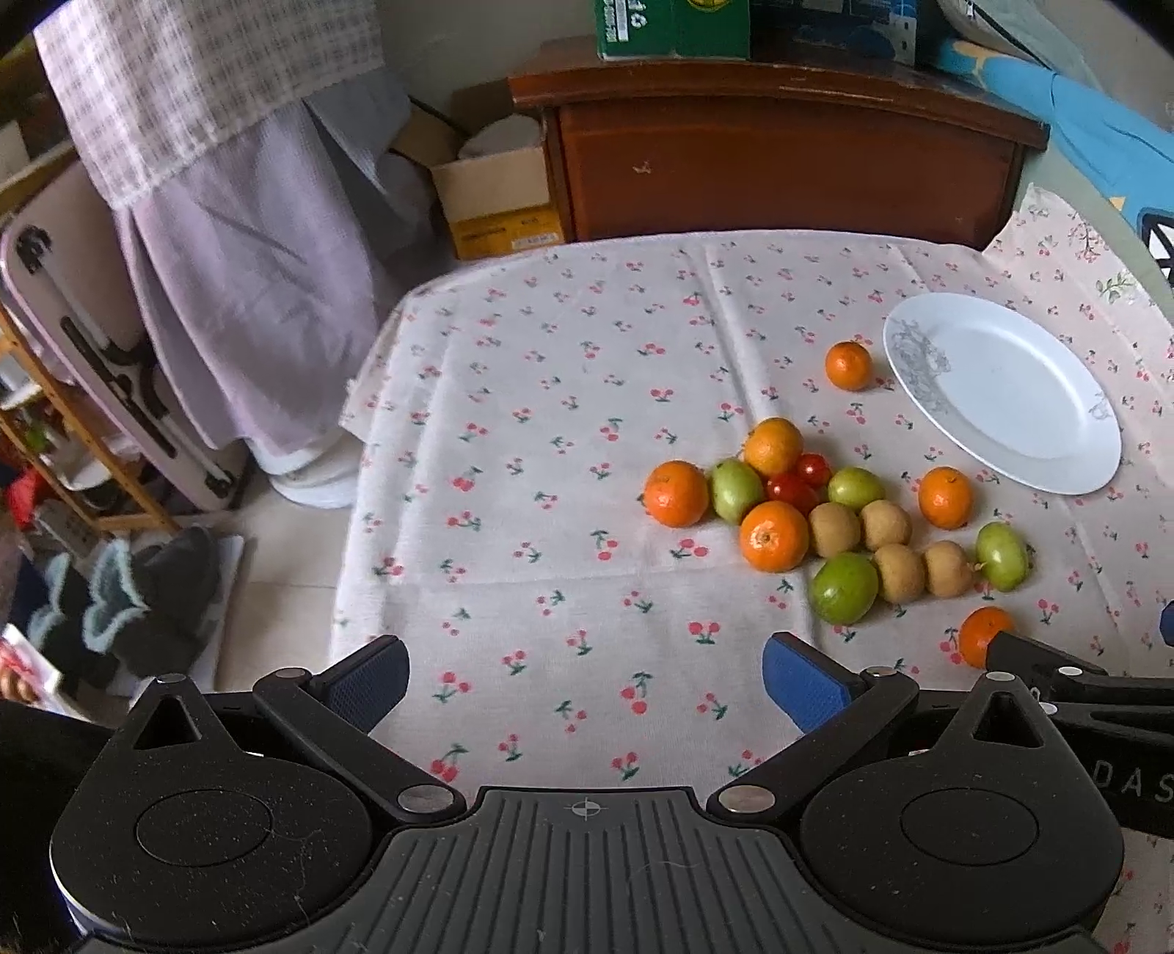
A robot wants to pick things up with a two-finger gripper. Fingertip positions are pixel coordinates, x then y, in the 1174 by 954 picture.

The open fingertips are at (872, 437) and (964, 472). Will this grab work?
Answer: No

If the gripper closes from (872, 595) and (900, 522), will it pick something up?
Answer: No

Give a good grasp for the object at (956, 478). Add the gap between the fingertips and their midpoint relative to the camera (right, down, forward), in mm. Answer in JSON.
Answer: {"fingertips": [[900, 494], [977, 504]], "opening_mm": 49, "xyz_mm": [187, -4, 248]}

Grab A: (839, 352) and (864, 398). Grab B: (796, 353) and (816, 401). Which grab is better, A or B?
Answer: A

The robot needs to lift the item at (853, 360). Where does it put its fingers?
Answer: [[820, 357], [875, 390]]

